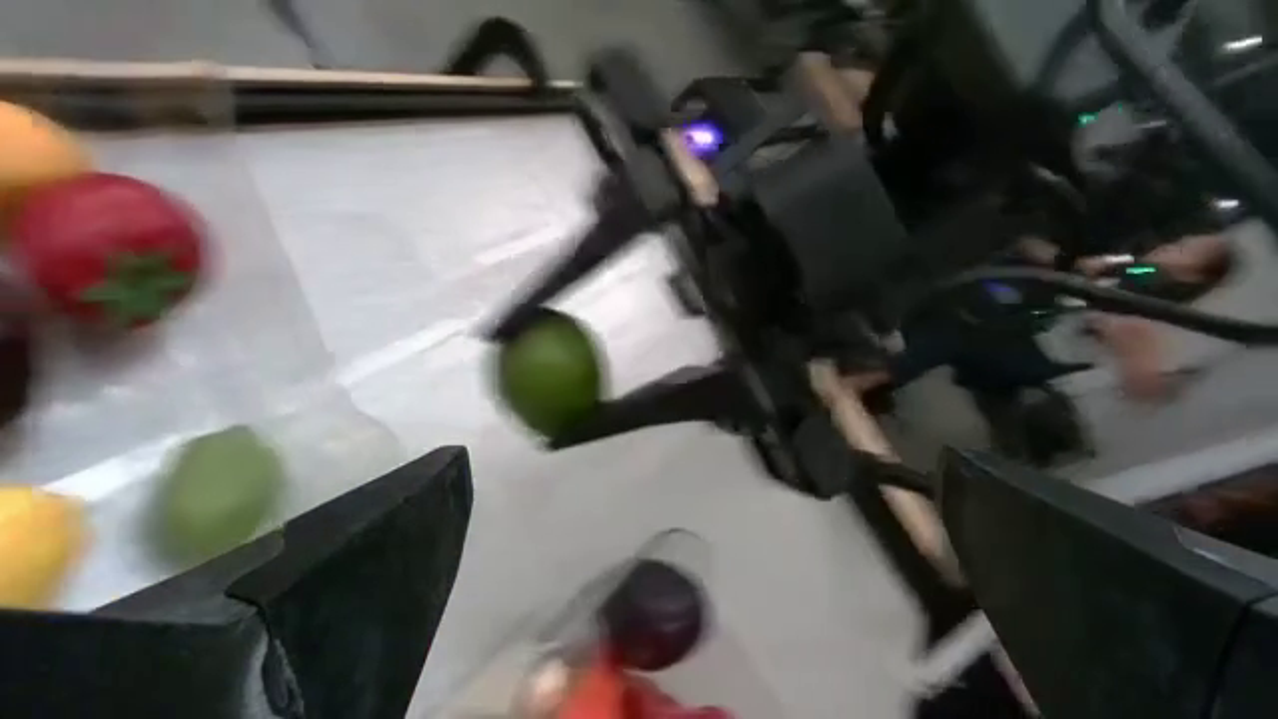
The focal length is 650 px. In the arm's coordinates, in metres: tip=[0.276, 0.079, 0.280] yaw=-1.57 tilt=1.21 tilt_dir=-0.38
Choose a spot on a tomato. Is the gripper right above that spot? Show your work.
Tomato: at (106, 246)
Where the gripper would land: below the image
Gap right in the image ≈ -0.114 m
Gap up in the image ≈ 0.150 m
Image right, in the arm's axes = (cos(yaw), sin(yaw)) = (cos(-1.57), sin(-1.57)) = (0.001, -1.000)
Image up, in the arm's axes = (-sin(yaw), cos(yaw)) = (1.000, 0.001)
Move = gap right · image right + gap up · image up = -0.114 · (0.001, -1.000) + 0.150 · (1.000, 0.001) = (0.150, 0.114) m
New position = tip + move = (0.276, 0.079) + (0.150, 0.114) = (0.426, 0.193) m
Distance to move = √(0.150² + 0.114²) = 0.188 m
Lined up (within 0.02 m)? 0.188 ≥ 0.02, so no
